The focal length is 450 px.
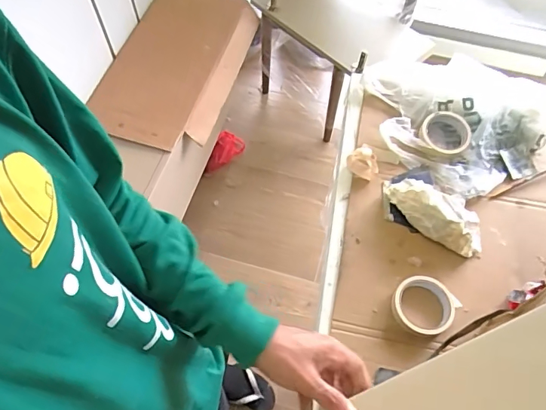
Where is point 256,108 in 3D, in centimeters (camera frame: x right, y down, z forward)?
(-7.0, -41.7, 194.1)

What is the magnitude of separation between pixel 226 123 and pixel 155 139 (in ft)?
2.265

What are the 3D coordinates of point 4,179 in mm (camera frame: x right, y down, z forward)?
(-143, -13, 239)

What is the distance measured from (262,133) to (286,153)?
13.3 centimetres

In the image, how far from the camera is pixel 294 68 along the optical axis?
5.740 feet

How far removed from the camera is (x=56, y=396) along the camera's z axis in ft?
0.907

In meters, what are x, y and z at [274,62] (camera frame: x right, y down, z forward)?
(0.005, -0.573, 1.796)

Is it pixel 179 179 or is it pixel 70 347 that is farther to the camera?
pixel 179 179

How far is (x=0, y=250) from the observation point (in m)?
0.231

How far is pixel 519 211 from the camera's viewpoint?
2.772ft

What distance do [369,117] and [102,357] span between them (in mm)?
751

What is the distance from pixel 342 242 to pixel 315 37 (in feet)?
5.191

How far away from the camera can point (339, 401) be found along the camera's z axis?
43.8 centimetres

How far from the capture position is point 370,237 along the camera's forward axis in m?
0.793

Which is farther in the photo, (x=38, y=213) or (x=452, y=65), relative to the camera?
(x=452, y=65)

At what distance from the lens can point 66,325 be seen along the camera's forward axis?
0.278 m

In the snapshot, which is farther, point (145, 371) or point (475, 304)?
point (475, 304)

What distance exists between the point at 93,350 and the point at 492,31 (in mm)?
2263

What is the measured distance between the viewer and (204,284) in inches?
17.55

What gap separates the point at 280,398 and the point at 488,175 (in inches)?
35.19

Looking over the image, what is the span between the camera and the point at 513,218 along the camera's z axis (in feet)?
2.741

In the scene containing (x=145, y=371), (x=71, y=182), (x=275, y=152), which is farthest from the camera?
(x=275, y=152)

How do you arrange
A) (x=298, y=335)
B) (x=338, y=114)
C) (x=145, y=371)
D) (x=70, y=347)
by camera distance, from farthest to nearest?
(x=338, y=114)
(x=298, y=335)
(x=145, y=371)
(x=70, y=347)
